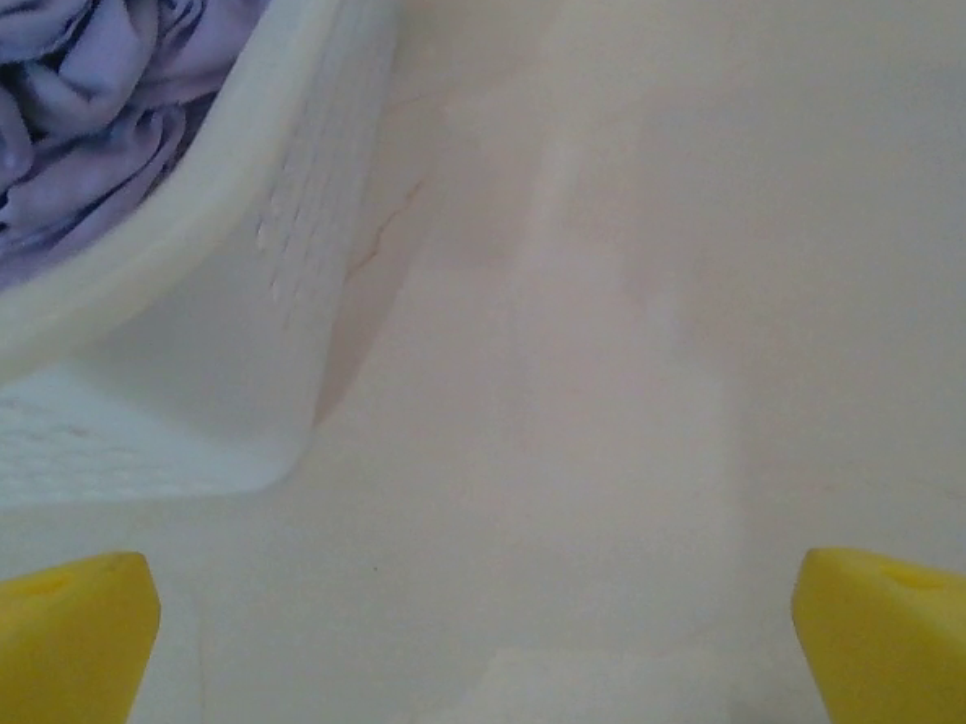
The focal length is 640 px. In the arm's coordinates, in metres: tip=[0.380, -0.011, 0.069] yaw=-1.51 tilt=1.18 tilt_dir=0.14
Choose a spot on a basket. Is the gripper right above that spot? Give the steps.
Basket: at (153, 370)
Going straight down, the gripper lands at: (521, 681)
Gap right in the image ≈ -0.046 m
Gap up in the image ≈ 0.028 m
Image right, in the arm's axes = (cos(yaw), sin(yaw)) = (cos(-1.51), sin(-1.51)) = (0.061, -0.998)
Image up, in the arm's axes = (-sin(yaw), cos(yaw)) = (0.998, 0.061)
Move = gap right × image right + gap up × image up = -0.046 × (0.061, -0.998) + 0.028 × (0.998, 0.061) = (0.025, 0.048) m
New position = tip + move = (0.380, -0.011) + (0.025, 0.048) = (0.405, 0.037) m
Distance to move = √(0.025² + 0.048²) = 0.054 m
Lined up (within 0.02 m)? 0.054 ≥ 0.02, so no
